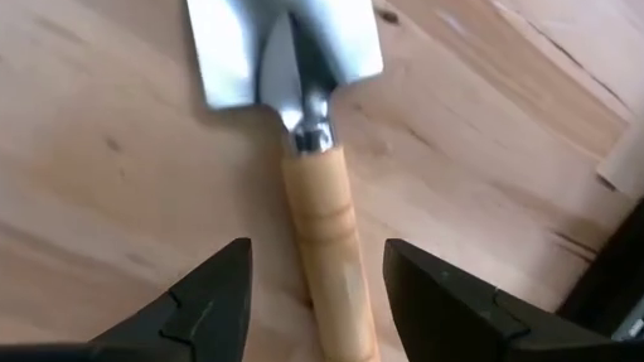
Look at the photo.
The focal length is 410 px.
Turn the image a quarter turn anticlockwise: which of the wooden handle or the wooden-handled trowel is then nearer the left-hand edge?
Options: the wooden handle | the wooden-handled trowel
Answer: the wooden-handled trowel
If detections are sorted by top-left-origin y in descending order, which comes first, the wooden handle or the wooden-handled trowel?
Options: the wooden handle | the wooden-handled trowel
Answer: the wooden handle
